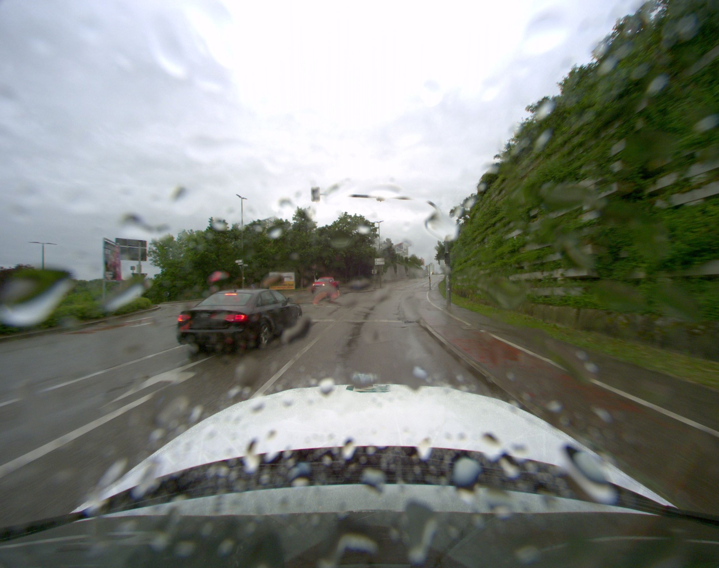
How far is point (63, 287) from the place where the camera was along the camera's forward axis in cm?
2900

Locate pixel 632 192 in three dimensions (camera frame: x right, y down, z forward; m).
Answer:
(7.44, -2.46, 7.48)

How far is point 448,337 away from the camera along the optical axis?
21.9 feet

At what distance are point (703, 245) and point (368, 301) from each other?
1702 centimetres

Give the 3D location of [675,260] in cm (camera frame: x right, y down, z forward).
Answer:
(634, -44, 548)

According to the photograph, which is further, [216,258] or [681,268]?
[216,258]

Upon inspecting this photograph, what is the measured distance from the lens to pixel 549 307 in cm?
857

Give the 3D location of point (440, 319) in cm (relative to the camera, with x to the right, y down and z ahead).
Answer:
(282, 136, 1003)

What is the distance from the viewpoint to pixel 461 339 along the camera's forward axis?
21.3 feet

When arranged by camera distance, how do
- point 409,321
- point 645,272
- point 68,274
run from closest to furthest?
point 645,272, point 409,321, point 68,274

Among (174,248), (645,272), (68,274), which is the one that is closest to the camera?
(645,272)

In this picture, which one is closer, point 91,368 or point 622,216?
point 91,368

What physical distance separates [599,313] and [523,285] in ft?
13.3

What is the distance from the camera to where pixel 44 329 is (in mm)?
9018

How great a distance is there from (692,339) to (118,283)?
23310 millimetres

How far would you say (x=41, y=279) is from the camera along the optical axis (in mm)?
28145

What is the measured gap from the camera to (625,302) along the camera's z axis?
6.09 meters

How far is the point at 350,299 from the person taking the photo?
23.3 meters

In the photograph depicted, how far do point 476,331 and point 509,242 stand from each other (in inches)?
312

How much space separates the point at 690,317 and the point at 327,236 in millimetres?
42893

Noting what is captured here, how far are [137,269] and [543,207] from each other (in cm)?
2414

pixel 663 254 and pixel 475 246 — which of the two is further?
pixel 475 246

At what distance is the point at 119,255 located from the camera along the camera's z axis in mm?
16298
